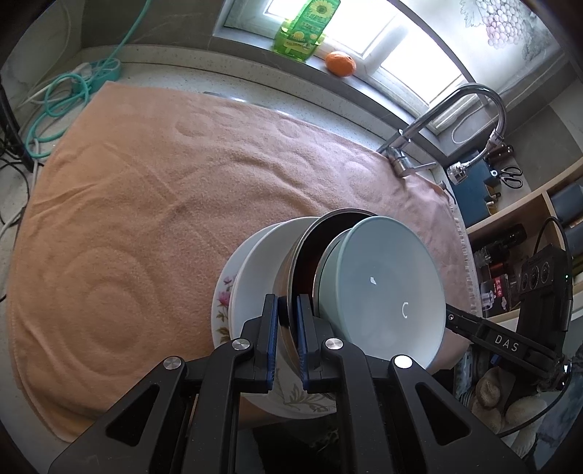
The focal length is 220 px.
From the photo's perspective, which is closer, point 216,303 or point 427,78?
point 216,303

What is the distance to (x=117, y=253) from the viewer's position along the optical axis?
16.8cm

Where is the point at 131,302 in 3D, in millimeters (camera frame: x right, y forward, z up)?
(-140, 161, -54)

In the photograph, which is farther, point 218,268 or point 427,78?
point 427,78

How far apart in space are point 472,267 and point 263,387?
2.265ft

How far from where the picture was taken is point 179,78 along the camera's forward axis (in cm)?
32.4

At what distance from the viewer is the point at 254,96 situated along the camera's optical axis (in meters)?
0.39

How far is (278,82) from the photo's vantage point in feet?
1.35

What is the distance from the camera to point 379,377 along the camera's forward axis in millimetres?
64

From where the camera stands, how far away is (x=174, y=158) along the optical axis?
0.737ft

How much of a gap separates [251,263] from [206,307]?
70 millimetres

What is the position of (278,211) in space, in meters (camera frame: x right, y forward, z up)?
(-0.010, 0.262, 0.036)

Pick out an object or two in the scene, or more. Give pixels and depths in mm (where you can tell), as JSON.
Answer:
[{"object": "floral plate", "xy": [223, 302]}, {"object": "faucet", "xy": [435, 112], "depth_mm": 313}, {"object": "white bowl", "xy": [254, 276], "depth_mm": 162}, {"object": "orange", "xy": [340, 63], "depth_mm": 380}, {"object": "steel bowl", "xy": [310, 248], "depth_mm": 139}, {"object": "peach towel", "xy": [164, 204], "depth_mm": 204}]

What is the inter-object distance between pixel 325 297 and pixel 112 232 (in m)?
0.20

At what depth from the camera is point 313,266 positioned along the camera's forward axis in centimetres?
13.8

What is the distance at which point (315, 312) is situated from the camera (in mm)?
113

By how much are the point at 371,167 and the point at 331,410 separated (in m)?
0.40

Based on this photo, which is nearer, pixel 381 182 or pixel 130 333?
pixel 130 333
